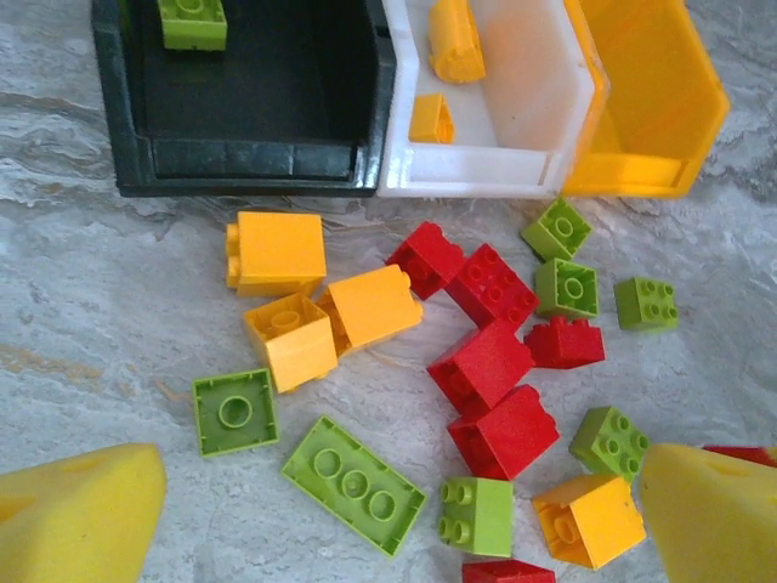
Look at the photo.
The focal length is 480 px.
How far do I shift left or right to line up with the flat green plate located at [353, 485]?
left: 2.1 cm
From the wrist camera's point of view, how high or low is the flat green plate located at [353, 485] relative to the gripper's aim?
down: 10.2 cm
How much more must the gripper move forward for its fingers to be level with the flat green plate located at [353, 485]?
around 9.0 cm
